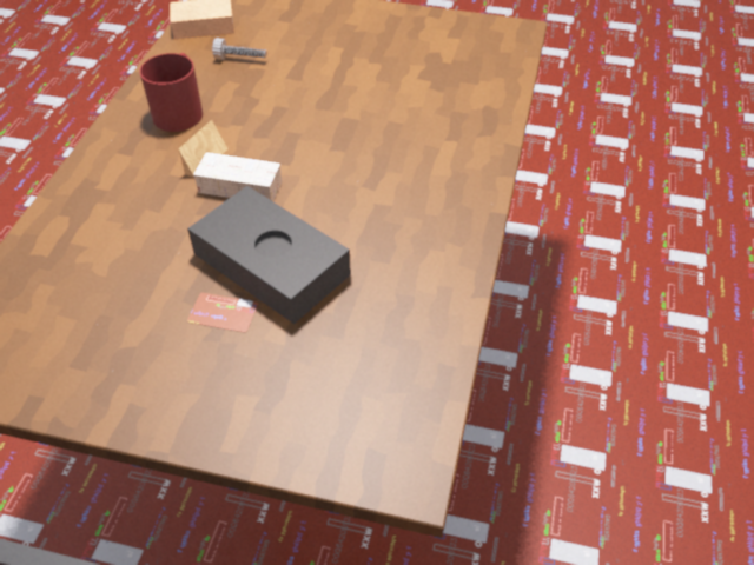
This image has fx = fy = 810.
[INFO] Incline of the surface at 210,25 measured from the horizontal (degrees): 90 degrees
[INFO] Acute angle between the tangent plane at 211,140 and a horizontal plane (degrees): 66 degrees
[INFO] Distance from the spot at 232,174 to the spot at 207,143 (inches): 4 inches
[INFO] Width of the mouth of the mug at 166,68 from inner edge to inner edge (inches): 3 inches
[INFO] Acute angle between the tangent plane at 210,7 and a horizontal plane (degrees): 0 degrees
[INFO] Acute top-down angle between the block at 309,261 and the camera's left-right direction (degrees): 40 degrees
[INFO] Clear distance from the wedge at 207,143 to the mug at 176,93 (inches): 3 inches
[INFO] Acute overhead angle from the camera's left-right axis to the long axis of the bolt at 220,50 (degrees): 11 degrees
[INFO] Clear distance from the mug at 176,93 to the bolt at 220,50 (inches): 3 inches
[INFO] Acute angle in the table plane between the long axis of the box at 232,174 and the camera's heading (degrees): 77 degrees
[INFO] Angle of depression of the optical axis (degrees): 49 degrees
